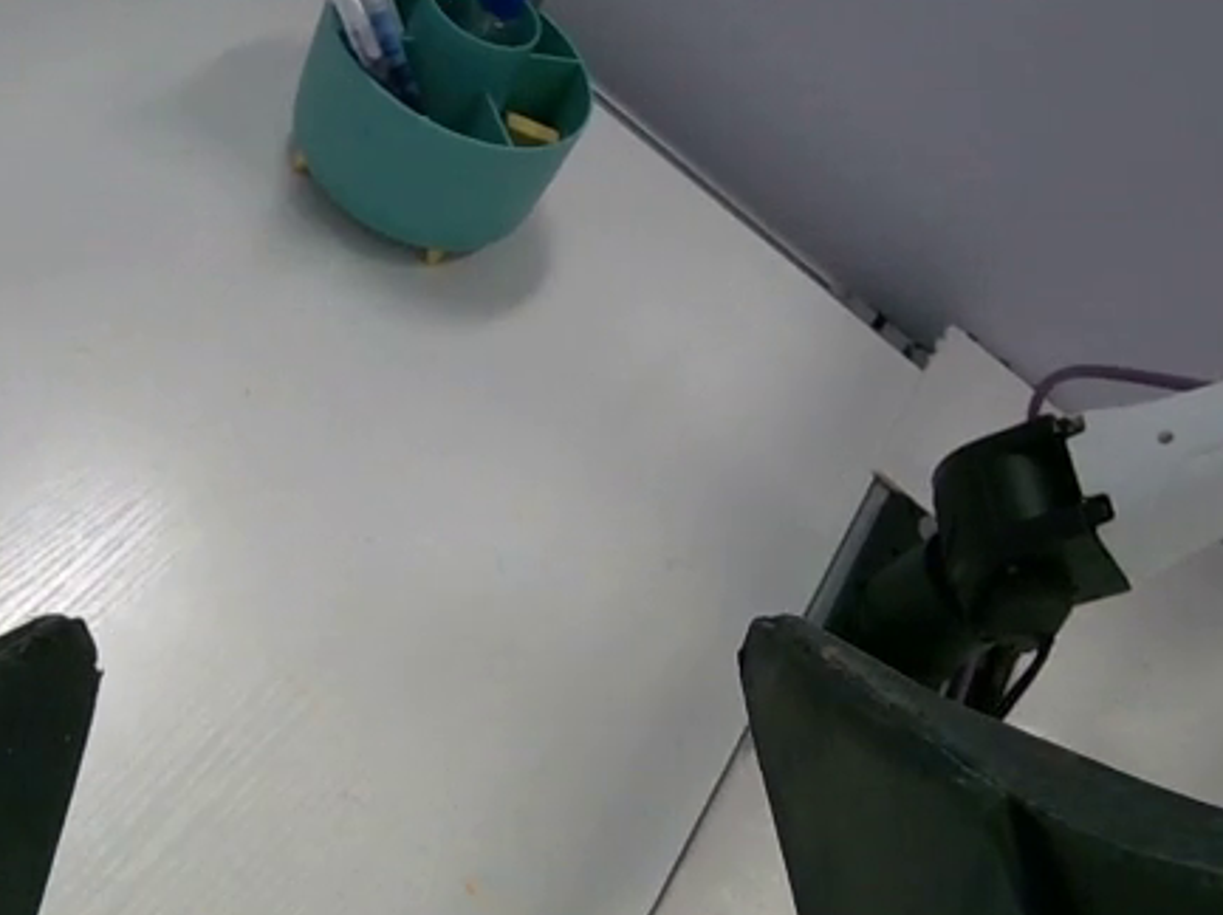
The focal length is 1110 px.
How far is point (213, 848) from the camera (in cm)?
40.6
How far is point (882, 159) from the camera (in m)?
0.76
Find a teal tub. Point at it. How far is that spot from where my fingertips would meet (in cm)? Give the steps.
Where the fingertips would meet: pixel (413, 636), depth ≈ 14.9 cm
Teal tub: pixel (433, 103), depth ≈ 56.1 cm
Ahead = object depth - fingertip depth = 56.1 - 14.9 = 41.2 cm
Right of the fingertips ≈ -0.6 cm
Down from the fingertips ≈ -22.6 cm
Distance = sqrt(ahead^2 + right^2 + down^2) = sqrt(41.2^2 + (-0.6)^2 + (-22.6)^2) = 47.0 cm
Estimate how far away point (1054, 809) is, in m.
0.08
